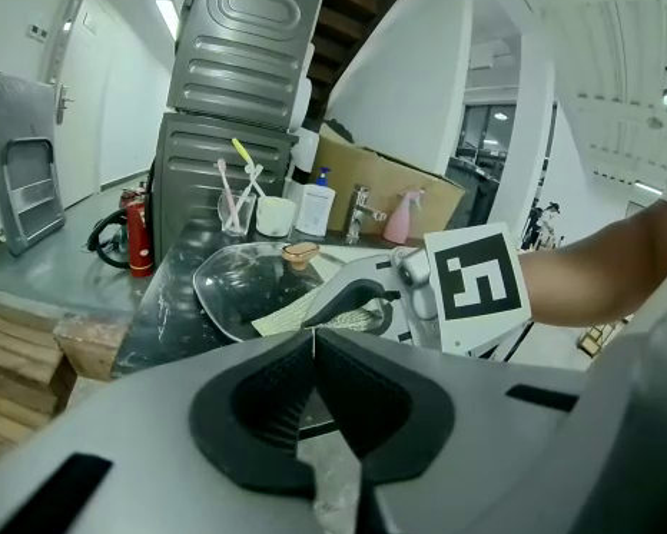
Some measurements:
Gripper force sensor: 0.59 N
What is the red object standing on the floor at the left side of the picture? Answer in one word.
Extinguisher

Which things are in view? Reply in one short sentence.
I can see a glass lid, a cloth, toothbrushes, a pump bottle, a pink spray bottle, a tap, a cardboard box and a folded step stool.

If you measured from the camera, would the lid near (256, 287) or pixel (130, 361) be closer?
Pixel (130, 361).

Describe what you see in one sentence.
A gripper is in the foreground facing a dark counter with a glass lid, a cloth and washing items, while a person's arm reaches in from the right near a second gripper with a black and white marker.

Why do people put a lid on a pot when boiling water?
A lid keeps the heat in, so the water boils faster.

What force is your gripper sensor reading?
The gripper force sensor reads 0.59 N.

